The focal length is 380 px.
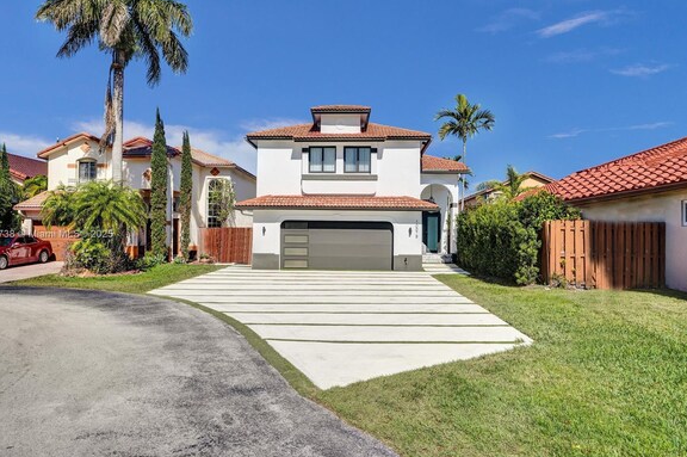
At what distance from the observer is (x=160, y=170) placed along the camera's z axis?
771 inches

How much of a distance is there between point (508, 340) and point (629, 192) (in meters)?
7.65

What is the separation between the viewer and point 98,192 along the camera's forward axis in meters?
15.1

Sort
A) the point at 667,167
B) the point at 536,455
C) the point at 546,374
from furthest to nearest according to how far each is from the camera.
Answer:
the point at 667,167 > the point at 546,374 > the point at 536,455

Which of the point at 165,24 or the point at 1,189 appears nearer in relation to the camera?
the point at 165,24

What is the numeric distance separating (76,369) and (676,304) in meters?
11.2

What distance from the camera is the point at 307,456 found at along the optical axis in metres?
2.89

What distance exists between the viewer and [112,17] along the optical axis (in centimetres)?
1579

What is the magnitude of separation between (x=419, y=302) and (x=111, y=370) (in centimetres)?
700

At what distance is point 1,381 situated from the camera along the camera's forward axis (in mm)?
4534

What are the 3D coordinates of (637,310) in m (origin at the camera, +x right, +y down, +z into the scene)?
(5.96, 1.67, 7.72)

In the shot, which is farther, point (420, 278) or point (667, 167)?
point (420, 278)

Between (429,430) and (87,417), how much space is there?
10.4 ft

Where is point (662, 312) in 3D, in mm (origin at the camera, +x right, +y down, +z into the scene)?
(6328, 1659, 7554)

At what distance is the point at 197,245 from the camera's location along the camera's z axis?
22.1 m

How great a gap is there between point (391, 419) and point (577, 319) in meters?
5.46

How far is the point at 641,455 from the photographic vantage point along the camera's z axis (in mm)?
2831

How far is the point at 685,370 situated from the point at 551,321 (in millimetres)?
2648

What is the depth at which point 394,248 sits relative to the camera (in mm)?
17946

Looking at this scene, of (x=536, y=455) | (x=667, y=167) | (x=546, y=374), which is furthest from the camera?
(x=667, y=167)

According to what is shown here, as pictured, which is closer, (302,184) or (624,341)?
(624,341)

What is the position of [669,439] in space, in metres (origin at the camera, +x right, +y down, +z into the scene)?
(2.62, 1.69, 3.04)

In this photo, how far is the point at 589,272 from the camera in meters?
11.0
